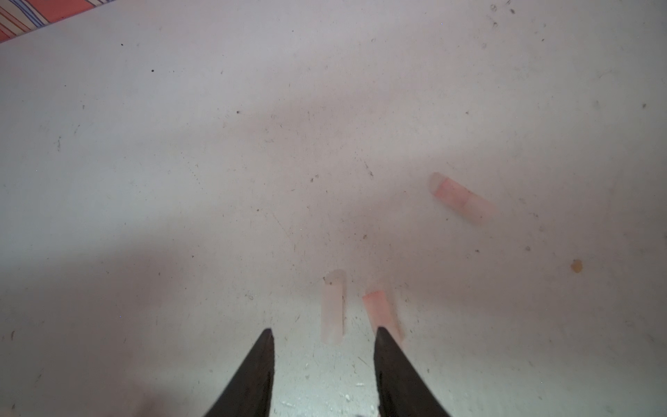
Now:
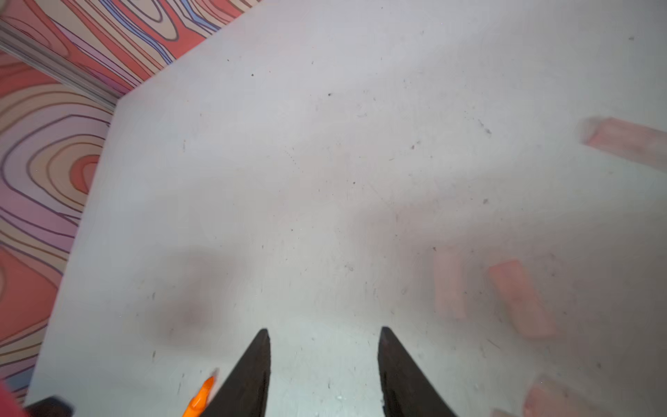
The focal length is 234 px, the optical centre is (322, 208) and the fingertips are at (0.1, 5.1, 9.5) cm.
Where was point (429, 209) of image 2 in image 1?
[322, 240]
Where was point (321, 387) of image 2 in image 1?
out of view
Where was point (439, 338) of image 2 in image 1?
[323, 359]
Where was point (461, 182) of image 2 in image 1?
[348, 217]
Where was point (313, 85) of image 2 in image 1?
[222, 98]
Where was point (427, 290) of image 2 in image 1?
[316, 316]
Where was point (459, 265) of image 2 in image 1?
[342, 293]
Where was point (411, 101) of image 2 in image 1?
[313, 134]
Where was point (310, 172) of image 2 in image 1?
[214, 195]
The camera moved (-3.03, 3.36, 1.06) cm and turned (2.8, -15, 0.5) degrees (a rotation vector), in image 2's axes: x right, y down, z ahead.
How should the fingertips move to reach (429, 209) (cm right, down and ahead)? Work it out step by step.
Same point in image 1: (322, 240)
Lens distortion: small
With the camera's turn undone = (322, 240) rotated by (-2.8, 15, -0.5) degrees = (385, 253)
Parallax in x = 385 - 429 = -44 px
Pixels from centre = 385 - 322 = 63 px
Depth = (focal length * move right - pixels from centre * move ahead) / parallax = (234 * (-3.03) - 63 * 1.06) / (-44) = (-709.02 - 66.78) / (-44) = -775.8 / (-44) = 17.6 cm
Right of the camera = (x - centre x) * depth / focal length = (429 - 322) * 17.6 / 234 = 8.0 cm
Down from the camera = (y - centre y) * depth / focal length = (209 - 208) * 17.6 / 234 = 0.1 cm
Offset = (right, down, depth) - fingertips = (8.0, 0.1, 17.6) - (0.1, 5.1, 9.5) = (7.9, -5.0, 8.1) cm
Would the fingertips close on that exact spot? no
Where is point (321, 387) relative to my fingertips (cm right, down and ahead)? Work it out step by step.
Same point in image 1: out of view, so can't triangulate
Estimated depth ≈ 17.4 cm
Right of the camera ≈ 0.0 cm
Down from the camera ≈ 12.5 cm
Offset = (right, down, depth) - fingertips = (0.0, 12.5, 17.4) - (0.1, 5.1, 9.5) = (-0.1, 7.4, 7.9) cm
Would the fingertips close on that exact spot? no
